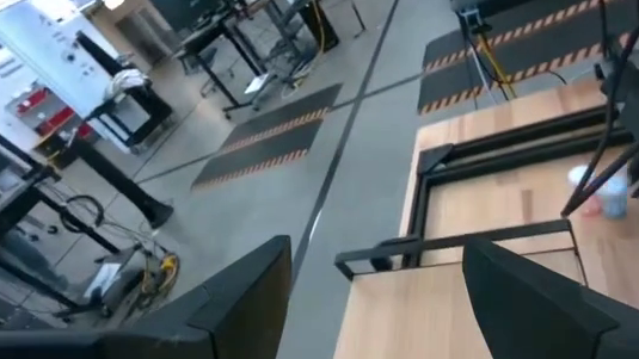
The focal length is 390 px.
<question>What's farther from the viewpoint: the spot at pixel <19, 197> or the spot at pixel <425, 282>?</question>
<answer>The spot at pixel <19, 197></answer>
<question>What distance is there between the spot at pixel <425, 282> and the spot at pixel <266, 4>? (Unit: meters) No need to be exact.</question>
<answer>4.5 meters</answer>
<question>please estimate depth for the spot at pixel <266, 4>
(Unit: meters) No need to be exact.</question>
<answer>4.3 meters</answer>
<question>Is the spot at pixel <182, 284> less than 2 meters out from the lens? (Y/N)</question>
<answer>N</answer>
